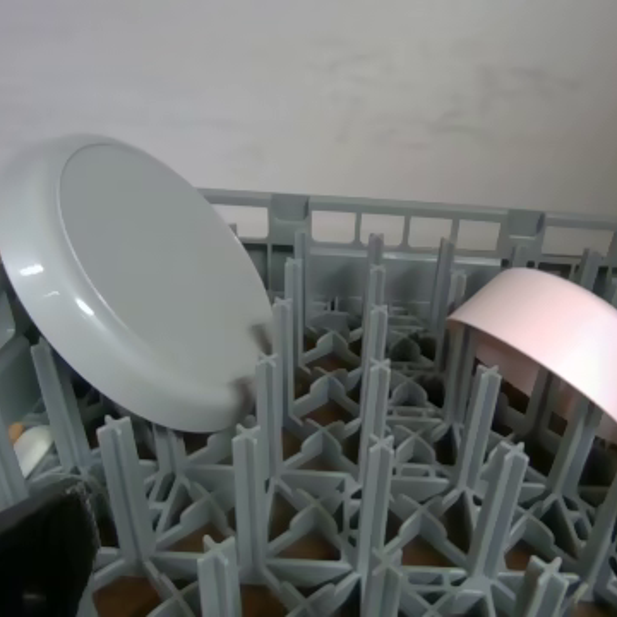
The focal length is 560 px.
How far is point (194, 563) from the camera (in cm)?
25.2
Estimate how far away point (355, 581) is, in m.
0.251
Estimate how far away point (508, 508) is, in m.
0.235
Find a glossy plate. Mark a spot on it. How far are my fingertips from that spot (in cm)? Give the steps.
Where the fingertips would meet: at (355, 510), depth ≈ 9.5 cm
Glossy plate: at (141, 283), depth ≈ 26.8 cm
Ahead = object depth − fingertip depth = 26.8 − 9.5 = 17.3 cm
Right of the fingertips ≈ -10.4 cm
Down from the fingertips ≈ -4.6 cm
Total distance = √(ahead² + right² + down²) = √(17.3² + (-10.4)² + (-4.6)²) = 20.7 cm
